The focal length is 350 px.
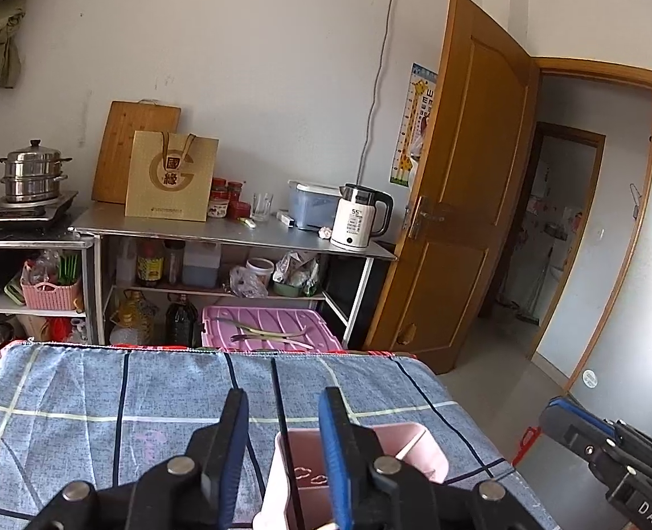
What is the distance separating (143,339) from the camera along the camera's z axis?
1332mm

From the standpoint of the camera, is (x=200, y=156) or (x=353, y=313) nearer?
(x=200, y=156)

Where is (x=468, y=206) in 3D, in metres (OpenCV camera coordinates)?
(0.671, -0.286, 1.535)

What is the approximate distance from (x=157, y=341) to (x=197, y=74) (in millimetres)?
1222

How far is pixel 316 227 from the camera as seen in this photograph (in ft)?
4.885

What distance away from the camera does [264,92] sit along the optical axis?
140.1cm

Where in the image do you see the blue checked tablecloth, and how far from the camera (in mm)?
(105, 429), 324 mm

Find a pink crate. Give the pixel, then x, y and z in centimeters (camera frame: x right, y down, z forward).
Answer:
(270, 330), at (-22.4, 26.2, 138.5)

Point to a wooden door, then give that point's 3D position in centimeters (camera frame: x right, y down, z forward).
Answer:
(458, 190), at (58.8, -33.8, 146.0)

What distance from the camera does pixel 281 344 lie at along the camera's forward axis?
4.264 ft

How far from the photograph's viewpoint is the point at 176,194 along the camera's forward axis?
116.9 cm

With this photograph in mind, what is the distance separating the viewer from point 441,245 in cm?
153.7

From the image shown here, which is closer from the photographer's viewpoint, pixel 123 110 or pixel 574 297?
pixel 123 110

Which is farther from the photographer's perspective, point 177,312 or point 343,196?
point 177,312

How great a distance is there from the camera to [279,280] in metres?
1.573

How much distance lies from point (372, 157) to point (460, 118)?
0.528 metres

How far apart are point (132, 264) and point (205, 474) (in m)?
1.438

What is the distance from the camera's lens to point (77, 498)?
0.050 meters

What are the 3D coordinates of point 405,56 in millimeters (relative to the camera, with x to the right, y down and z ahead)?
(441, -1093, 1572)

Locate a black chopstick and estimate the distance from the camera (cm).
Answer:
(286,447), 23.8 cm

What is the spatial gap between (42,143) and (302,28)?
1.249 meters
